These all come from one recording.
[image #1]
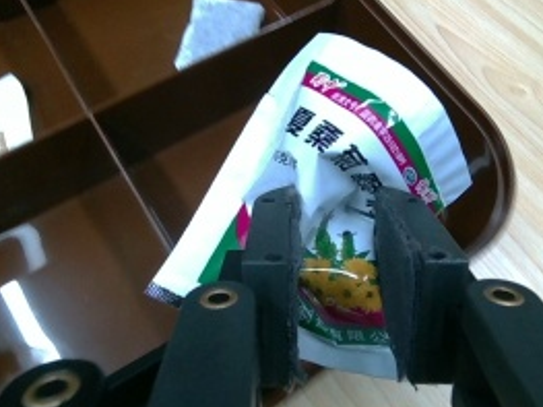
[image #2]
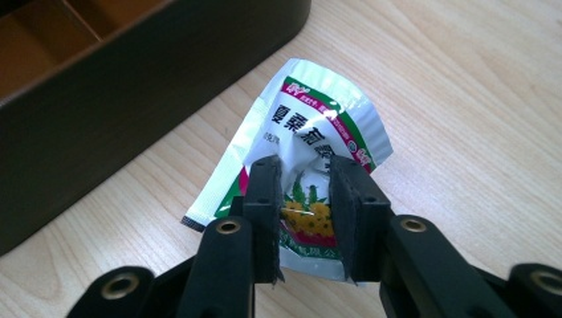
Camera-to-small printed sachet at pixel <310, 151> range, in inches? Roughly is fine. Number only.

4

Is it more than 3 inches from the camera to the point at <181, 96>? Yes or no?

Yes

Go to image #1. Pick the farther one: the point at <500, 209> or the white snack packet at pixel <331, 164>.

point at <500, 209>

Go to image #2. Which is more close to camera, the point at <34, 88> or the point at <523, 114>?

point at <34, 88>

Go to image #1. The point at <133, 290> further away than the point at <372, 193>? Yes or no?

Yes

